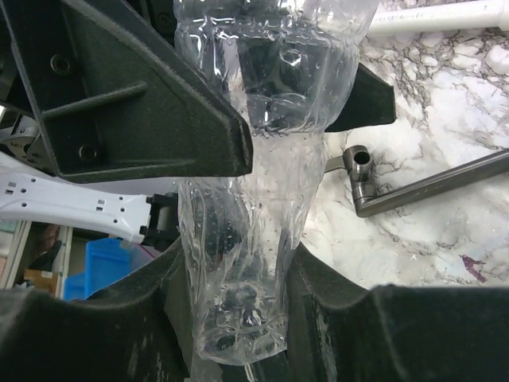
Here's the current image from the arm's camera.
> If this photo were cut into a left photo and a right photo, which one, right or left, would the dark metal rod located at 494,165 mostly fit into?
right
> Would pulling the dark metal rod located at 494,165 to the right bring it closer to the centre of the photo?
no
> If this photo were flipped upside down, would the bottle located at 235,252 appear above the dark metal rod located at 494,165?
yes
